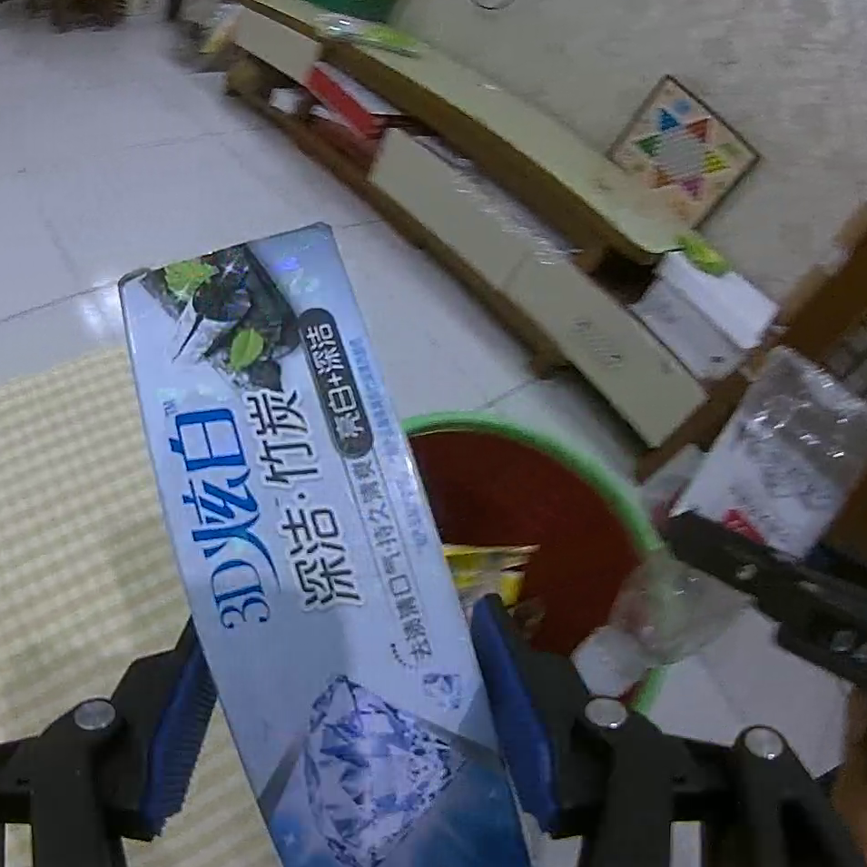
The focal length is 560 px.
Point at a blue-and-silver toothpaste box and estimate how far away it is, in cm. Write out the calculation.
Pixel: (303, 532)
Opposite edges: (195, 627), (442, 547)
Apparent size = √((442 − 195)² + (627 − 547)²) = 260 px
Actual size ≈ 4.7 cm
Distance from the camera = focal length × actual size ÷ apparent size = 560 × 4.7 ÷ 260 = 10.1 cm
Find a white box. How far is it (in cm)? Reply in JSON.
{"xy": [703, 314], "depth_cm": 90.9}
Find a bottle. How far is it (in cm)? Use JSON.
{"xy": [784, 459], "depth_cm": 14.8}
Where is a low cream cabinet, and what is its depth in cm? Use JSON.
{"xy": [494, 133], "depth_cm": 99.7}
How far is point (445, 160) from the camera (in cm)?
112.8
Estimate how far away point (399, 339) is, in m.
1.109
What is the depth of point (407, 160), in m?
1.193
